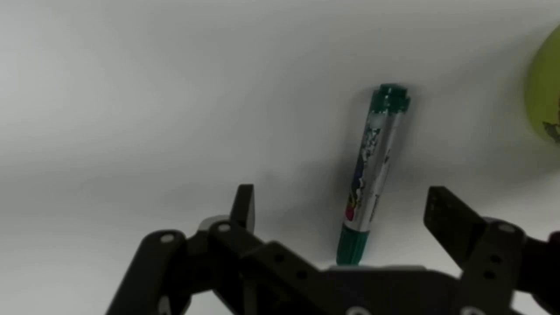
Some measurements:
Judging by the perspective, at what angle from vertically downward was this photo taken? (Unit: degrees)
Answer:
21
